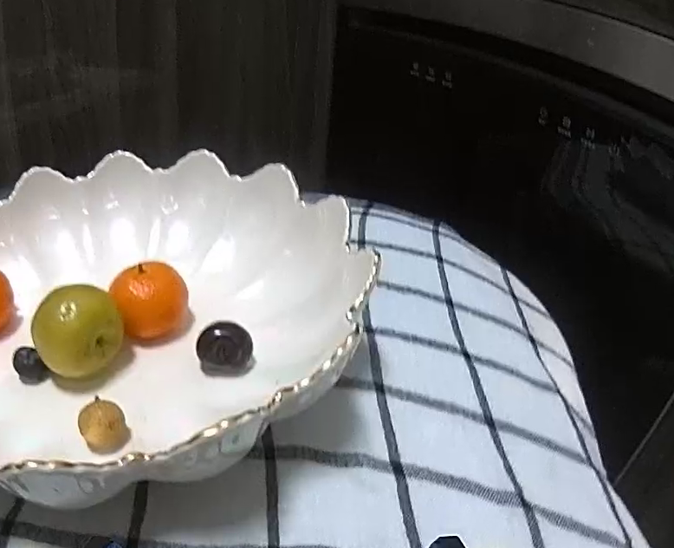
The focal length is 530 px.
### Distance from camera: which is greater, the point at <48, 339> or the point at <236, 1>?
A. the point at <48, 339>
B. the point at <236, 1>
B

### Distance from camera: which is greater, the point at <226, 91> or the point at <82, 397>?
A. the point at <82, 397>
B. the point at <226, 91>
B

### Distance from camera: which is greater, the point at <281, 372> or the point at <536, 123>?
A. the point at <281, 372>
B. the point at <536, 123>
B

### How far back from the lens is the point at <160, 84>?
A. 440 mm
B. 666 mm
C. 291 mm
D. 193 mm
B

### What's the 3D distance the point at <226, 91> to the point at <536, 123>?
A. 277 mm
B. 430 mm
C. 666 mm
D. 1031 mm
B

